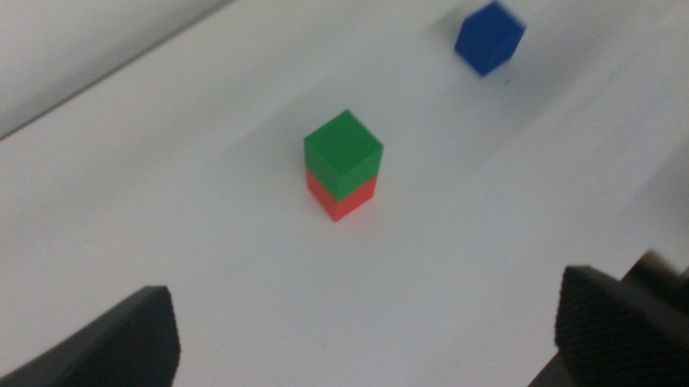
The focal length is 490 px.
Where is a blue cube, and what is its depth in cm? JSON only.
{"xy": [491, 31], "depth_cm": 56.2}
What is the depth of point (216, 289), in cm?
45.9
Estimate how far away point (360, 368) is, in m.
0.435
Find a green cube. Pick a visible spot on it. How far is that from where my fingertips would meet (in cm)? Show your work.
Where the fingertips would meet: at (365, 312), depth ≈ 11.9 cm
Green cube: at (342, 149), depth ≈ 42.3 cm
Ahead = object depth - fingertip depth = 42.3 - 11.9 = 30.4 cm
Right of the fingertips ≈ -1.0 cm
Down from the fingertips ≈ -6.9 cm
Straight-line distance = √(ahead² + right² + down²) = √(30.4² + (-1.0)² + (-6.9)²) = 31.2 cm
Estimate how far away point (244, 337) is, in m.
0.442
